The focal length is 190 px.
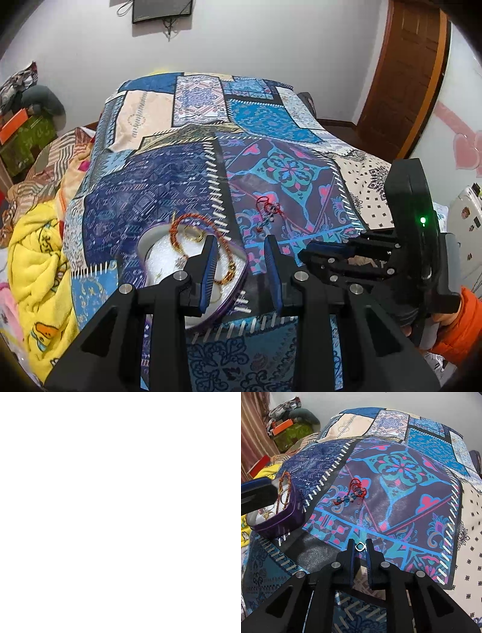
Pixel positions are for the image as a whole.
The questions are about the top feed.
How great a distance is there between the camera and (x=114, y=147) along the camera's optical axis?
0.331 m

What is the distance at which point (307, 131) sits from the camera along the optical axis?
54.6cm

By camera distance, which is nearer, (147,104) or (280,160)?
(280,160)

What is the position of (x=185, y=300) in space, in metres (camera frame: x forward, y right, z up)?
(0.067, -0.024, -0.045)

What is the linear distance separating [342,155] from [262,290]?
36.5cm

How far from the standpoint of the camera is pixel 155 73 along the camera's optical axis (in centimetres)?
100.9

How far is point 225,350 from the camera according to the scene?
4.38 inches

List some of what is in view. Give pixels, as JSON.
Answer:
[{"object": "orange sleeve", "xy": [461, 328]}, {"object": "purple tin", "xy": [238, 289]}]

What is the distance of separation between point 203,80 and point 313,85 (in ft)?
4.292

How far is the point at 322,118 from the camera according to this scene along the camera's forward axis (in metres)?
1.773

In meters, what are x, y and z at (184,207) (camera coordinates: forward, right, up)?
(0.209, -0.066, -0.016)

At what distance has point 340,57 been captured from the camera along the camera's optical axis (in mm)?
1217

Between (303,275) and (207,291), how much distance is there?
0.046 m

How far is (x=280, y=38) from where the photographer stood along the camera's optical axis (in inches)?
40.75

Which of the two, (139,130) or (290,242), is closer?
(290,242)

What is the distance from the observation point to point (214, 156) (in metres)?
0.258

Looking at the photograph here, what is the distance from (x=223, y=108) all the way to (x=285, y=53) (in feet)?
3.715

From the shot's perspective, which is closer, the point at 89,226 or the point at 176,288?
the point at 176,288
